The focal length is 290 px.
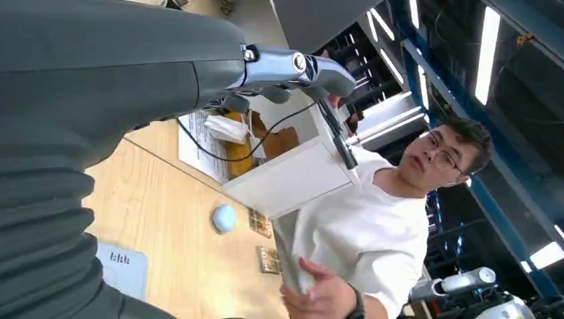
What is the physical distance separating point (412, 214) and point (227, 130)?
505 millimetres

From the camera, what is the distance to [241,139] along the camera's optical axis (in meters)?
0.653

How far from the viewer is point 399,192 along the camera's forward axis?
0.773 metres

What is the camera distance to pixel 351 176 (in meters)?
0.632

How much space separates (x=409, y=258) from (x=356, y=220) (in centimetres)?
14.7

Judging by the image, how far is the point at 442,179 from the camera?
28.53 inches

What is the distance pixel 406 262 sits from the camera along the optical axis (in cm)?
66.7

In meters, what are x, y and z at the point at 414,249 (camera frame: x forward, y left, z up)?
(0.686, -0.317, -0.210)

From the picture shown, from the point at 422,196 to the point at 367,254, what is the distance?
22.4cm

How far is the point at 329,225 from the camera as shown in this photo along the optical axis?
766mm

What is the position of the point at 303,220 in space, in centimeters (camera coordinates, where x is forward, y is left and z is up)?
(81.6, -6.3, -16.5)

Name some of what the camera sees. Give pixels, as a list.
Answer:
- sensor (124, 265)

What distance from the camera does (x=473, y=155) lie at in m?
0.688

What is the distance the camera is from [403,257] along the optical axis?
26.43 inches

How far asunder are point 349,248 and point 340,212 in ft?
0.334
